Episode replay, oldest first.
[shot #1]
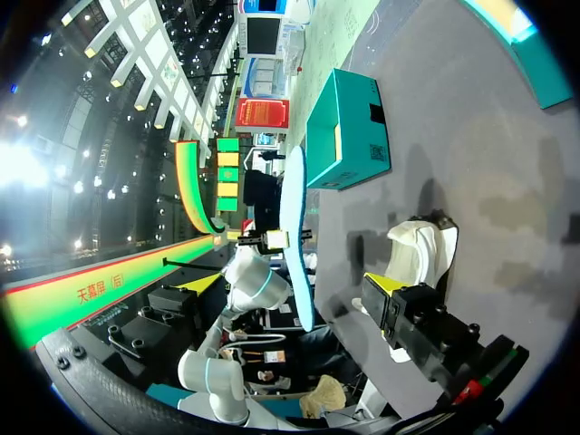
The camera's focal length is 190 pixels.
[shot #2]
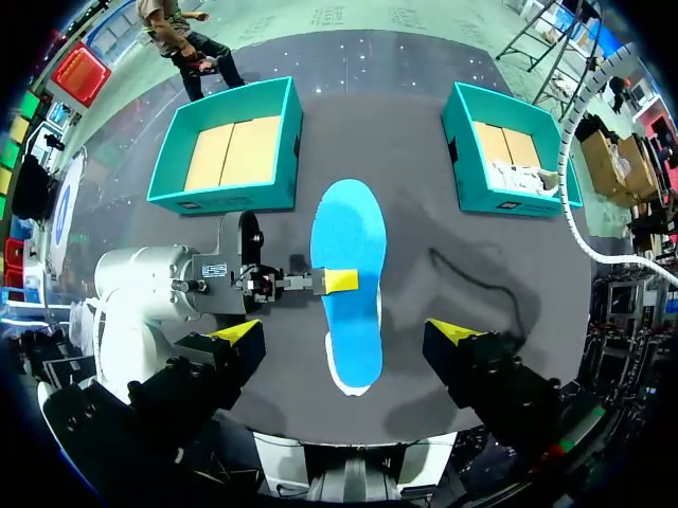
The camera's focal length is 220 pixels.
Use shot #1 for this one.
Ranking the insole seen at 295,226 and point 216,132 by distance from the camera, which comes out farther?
Point 216,132.
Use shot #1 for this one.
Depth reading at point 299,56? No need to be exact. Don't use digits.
Four hundred ninety-five centimetres.
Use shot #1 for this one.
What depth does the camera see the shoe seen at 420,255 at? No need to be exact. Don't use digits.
Twenty-three centimetres.
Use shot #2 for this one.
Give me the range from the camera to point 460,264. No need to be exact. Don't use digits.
Forty-seven centimetres.
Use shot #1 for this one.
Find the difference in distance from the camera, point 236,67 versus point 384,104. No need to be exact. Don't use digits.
Six hundred forty-eight centimetres.
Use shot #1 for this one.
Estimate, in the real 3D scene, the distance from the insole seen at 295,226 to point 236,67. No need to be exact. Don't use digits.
Nine hundred seventy-six centimetres.
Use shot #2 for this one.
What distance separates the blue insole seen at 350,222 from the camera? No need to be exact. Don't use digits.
Twenty-six centimetres.
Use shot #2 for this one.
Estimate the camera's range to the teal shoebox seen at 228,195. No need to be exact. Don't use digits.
Forty-one centimetres.
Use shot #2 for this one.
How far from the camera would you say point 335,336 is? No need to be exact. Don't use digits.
Twenty-three centimetres.
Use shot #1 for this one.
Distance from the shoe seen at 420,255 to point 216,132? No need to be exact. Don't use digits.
Eight hundred eighty-five centimetres.
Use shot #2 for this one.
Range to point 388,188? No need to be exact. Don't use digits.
Fifty-one centimetres.
